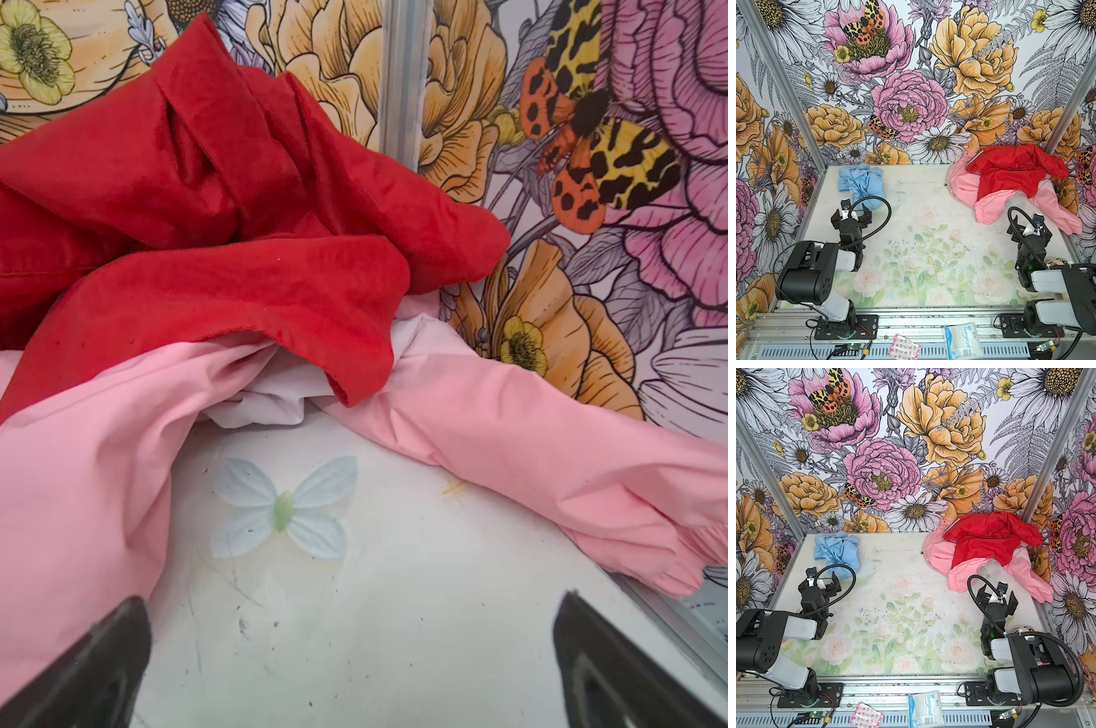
> Please say whether the red garment at [208, 240] lies to the right of the robot's hand.
No.
> how far is the red garment at [208, 240] off the gripper line vertically in the hand cam
Measure in mm.
Up 42 mm.
